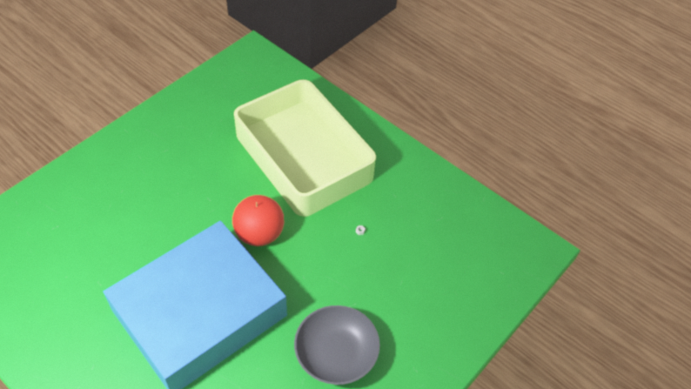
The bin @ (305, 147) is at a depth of 1.26 m.
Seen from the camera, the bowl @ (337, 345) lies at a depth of 1.04 m.
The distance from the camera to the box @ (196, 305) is 1.01 m.
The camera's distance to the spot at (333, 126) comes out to 1.28 m.
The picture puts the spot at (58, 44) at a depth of 2.64 m.
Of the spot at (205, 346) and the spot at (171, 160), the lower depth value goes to the spot at (205, 346).
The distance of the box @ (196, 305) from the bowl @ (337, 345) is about 0.21 m.
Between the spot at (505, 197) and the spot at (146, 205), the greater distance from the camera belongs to the spot at (505, 197).
